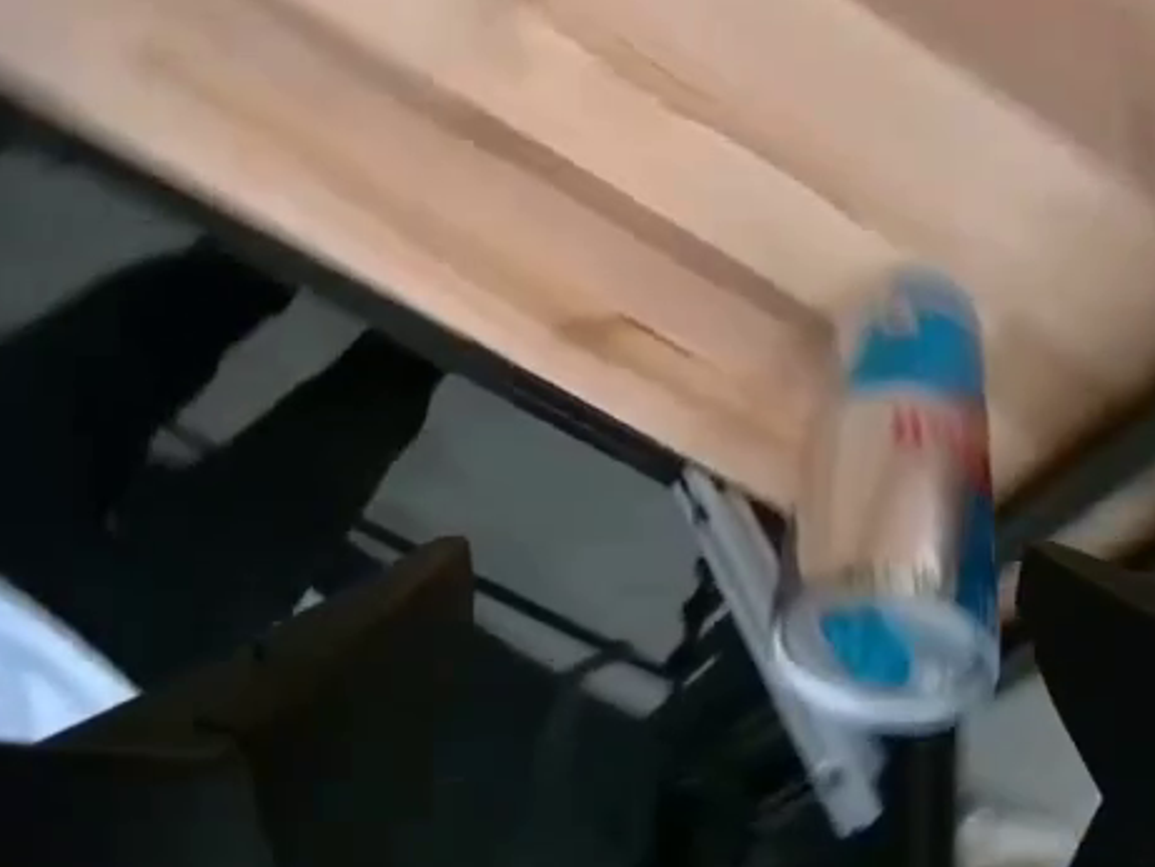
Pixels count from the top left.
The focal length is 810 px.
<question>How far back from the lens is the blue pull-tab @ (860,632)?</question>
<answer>Approx. 0.19 m.</answer>
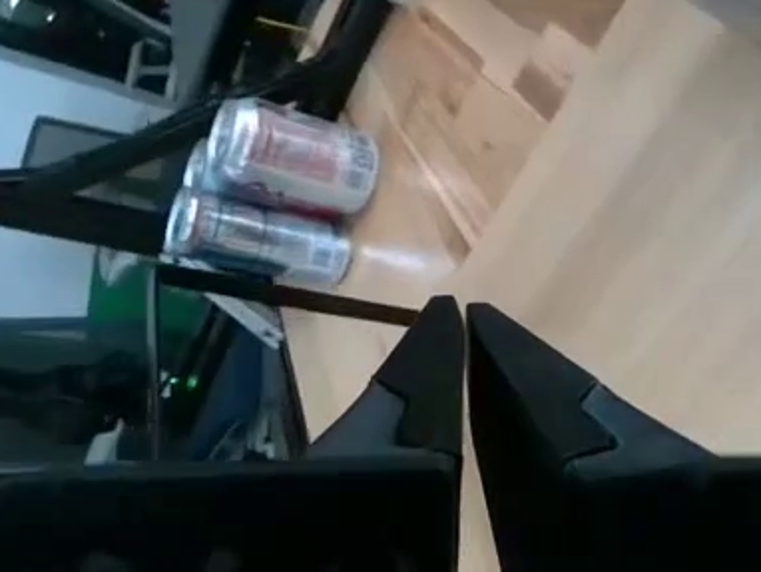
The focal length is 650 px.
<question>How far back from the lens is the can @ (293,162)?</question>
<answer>Approx. 0.47 m.</answer>
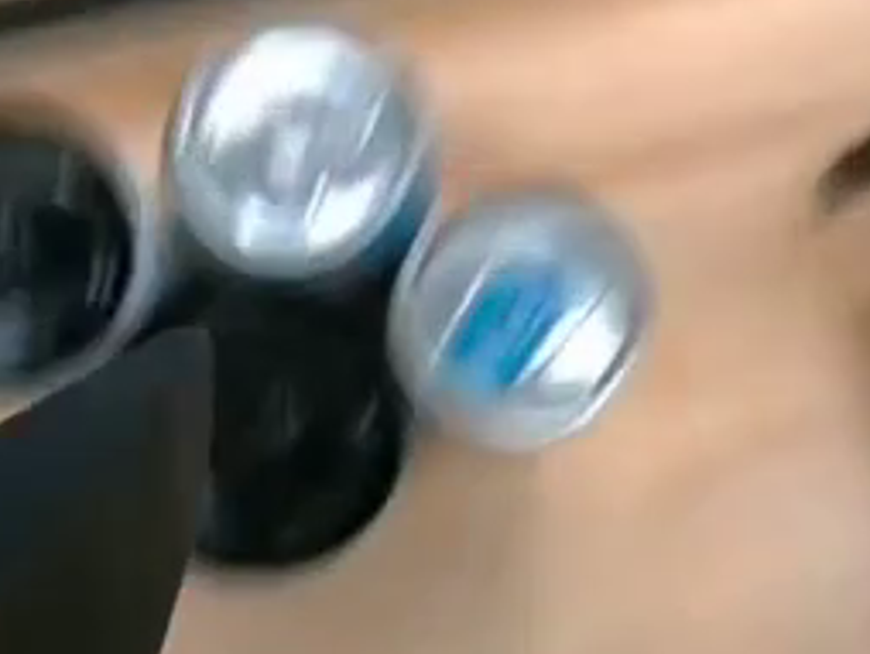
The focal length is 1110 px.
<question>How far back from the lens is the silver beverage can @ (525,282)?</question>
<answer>Approx. 0.23 m.</answer>
